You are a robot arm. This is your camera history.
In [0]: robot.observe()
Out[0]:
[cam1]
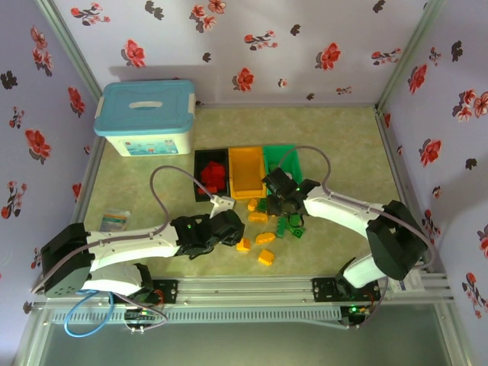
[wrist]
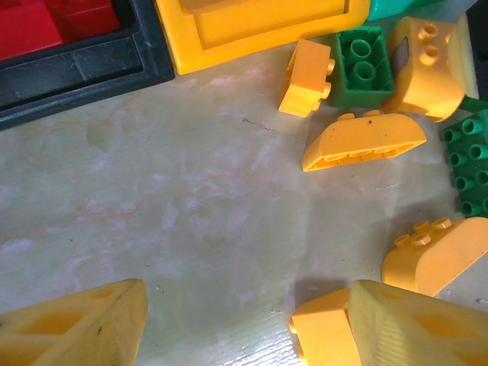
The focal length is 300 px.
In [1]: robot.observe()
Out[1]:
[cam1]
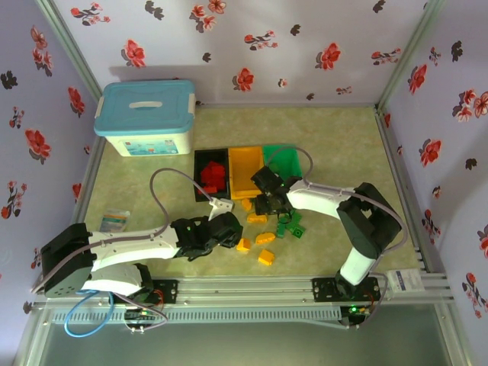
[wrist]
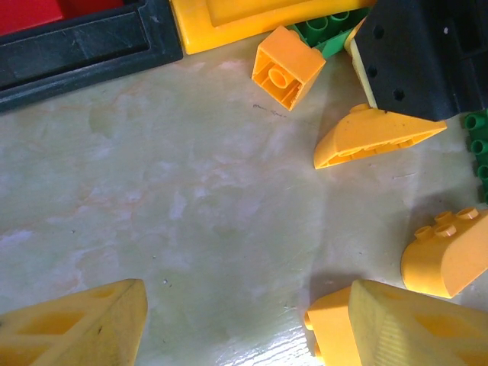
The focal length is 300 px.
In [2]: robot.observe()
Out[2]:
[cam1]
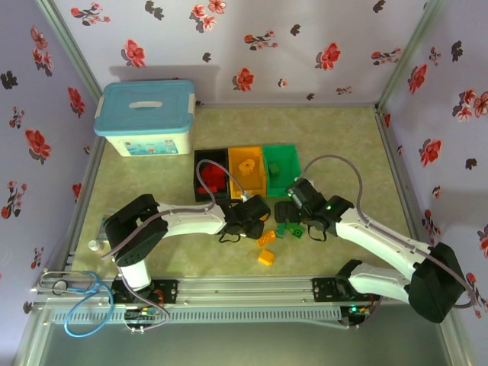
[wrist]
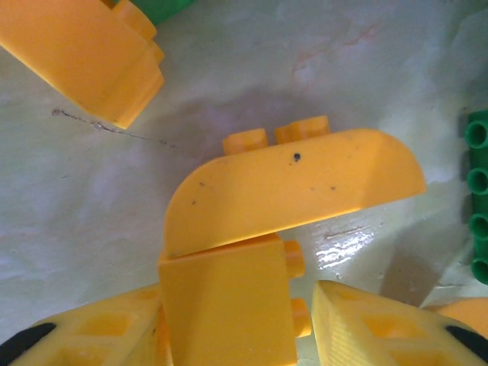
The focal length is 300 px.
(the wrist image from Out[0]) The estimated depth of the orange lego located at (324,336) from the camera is 0.146 metres.
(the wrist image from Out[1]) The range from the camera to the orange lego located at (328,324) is 0.141 metres.
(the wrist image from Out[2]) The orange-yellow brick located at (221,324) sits 0.069 metres from the camera.
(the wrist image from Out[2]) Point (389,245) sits 0.107 metres from the camera.
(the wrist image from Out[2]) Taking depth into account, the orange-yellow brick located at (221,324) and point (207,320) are 0.003 metres apart.
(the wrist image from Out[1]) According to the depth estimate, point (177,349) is 0.149 metres from the camera.
